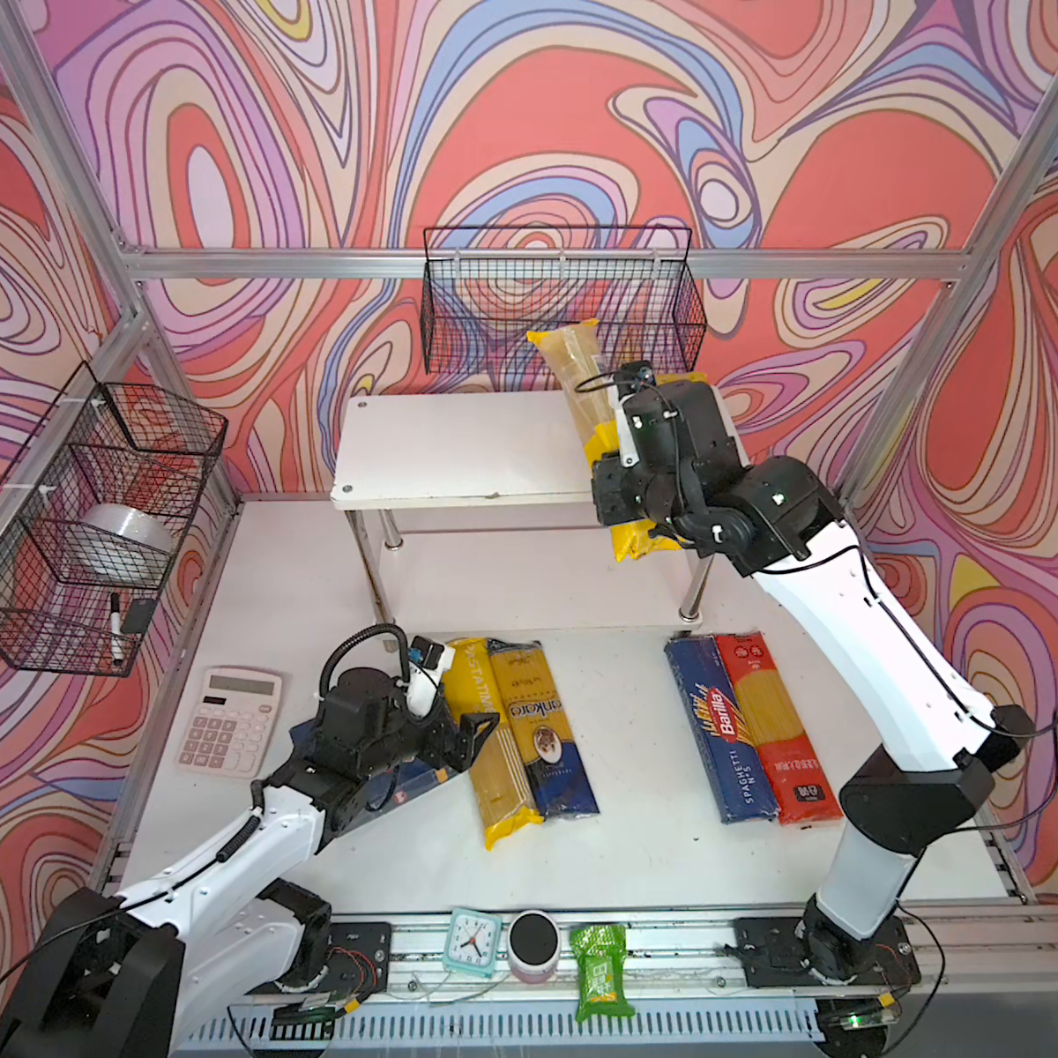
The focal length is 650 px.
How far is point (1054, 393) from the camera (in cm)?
79.8
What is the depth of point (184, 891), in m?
0.466
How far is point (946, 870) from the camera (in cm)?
82.8
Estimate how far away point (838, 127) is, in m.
0.821
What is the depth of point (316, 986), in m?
0.725
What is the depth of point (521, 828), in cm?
83.9
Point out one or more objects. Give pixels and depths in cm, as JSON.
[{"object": "white pink calculator", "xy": [229, 733], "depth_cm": 90.4}, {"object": "blue Ankara spaghetti bag", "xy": [558, 786], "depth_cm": 86.1}, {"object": "silver tape roll", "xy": [115, 519], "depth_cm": 75.2}, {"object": "green snack packet", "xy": [602, 950], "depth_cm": 74.3}, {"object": "teal alarm clock", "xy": [472, 936], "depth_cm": 74.3}]
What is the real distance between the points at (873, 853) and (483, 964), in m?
0.433
